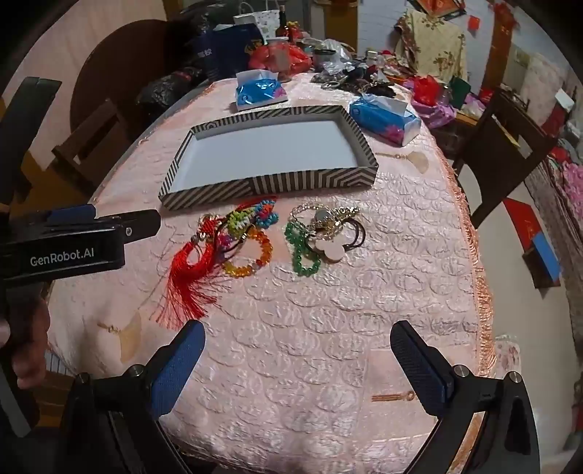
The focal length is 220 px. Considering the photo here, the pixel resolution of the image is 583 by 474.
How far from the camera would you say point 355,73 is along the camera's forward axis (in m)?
0.497

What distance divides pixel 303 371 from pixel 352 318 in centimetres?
7.5

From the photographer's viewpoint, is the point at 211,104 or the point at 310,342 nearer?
the point at 310,342

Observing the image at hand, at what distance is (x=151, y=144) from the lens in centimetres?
46.0

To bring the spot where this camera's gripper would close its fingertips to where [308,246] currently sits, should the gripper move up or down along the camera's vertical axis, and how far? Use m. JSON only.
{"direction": "up", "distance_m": 0.051}

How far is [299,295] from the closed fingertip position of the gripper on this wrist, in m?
0.112

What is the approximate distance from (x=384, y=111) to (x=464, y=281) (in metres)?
0.342

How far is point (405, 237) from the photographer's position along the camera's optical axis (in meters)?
0.264

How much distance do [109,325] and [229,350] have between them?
0.197 meters

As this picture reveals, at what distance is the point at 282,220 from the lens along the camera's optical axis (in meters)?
0.292

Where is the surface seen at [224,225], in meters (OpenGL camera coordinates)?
(-0.093, 0.045, -0.293)

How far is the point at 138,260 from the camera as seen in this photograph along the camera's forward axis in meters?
0.281

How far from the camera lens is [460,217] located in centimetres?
27.5

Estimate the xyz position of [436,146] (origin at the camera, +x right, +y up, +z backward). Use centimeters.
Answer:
(31.4, 24.8, -37.3)

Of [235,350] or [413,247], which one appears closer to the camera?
[235,350]

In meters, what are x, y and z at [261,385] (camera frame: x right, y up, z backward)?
(-0.032, -0.126, -0.197)

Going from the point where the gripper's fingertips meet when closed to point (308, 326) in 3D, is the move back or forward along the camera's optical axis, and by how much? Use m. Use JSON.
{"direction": "forward", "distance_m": 0.095}

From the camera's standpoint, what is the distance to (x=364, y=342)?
0.689 feet

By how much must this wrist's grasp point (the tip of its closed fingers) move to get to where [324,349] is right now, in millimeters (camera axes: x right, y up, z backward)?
(30, -54, -82)

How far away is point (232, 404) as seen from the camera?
0.611ft

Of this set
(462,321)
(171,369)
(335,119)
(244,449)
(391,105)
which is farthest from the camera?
(335,119)

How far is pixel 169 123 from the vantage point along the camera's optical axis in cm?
51.5

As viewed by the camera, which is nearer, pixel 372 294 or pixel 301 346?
pixel 301 346

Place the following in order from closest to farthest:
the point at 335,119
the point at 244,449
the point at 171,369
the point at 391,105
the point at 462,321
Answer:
the point at 171,369, the point at 244,449, the point at 462,321, the point at 391,105, the point at 335,119

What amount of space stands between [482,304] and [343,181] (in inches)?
10.25

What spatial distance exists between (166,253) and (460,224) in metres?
0.435

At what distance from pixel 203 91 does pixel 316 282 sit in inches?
33.57
